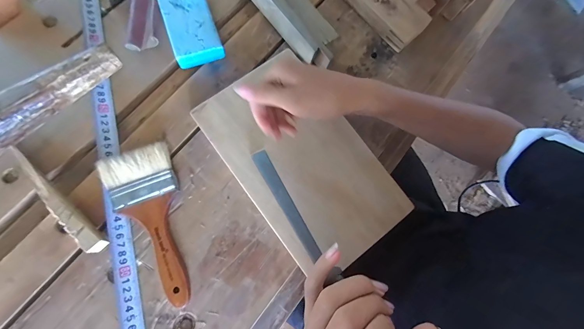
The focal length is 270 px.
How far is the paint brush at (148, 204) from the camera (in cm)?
31.2
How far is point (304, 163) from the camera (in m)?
0.330
